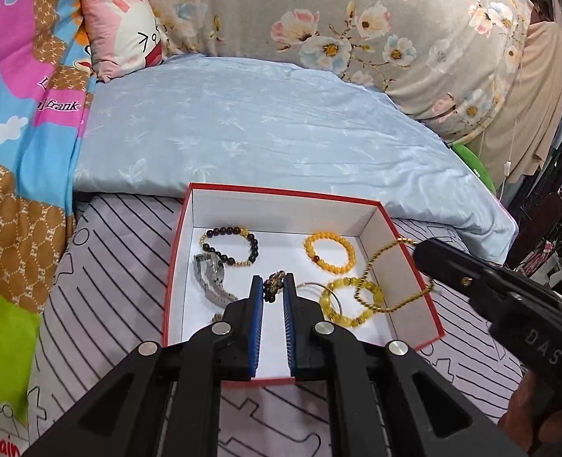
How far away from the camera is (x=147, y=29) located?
0.49m

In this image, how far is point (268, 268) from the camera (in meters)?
0.26

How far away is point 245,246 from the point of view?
26.9cm

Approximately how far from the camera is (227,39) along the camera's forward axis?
0.72 meters

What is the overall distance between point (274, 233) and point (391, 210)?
0.652 feet

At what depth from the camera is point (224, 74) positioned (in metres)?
0.64

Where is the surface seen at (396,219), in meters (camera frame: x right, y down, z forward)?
(0.199, -0.015, 0.382)

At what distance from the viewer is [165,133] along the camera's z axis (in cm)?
32.5

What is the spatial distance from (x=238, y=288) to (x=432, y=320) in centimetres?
19.3

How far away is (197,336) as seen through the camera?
7.4 centimetres

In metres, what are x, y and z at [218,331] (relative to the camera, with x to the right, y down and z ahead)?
(-0.022, 0.036, 0.077)

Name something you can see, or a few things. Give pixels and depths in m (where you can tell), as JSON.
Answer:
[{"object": "pink rabbit cushion", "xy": [123, 35]}, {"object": "folded light blue quilt", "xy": [256, 121], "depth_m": 0.428}, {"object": "silver watch", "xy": [213, 280], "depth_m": 0.227}, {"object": "clear yellow bracelet", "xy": [334, 305]}, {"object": "orange bead bracelet", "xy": [329, 252]}, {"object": "black bead bracelet", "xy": [229, 246]}]

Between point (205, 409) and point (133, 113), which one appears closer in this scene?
point (205, 409)

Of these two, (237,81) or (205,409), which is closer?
(205,409)

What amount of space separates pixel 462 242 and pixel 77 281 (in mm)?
641

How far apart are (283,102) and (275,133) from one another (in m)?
0.21

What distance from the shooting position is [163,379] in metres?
0.06

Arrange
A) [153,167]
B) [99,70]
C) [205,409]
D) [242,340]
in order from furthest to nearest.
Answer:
[99,70] > [153,167] > [242,340] > [205,409]
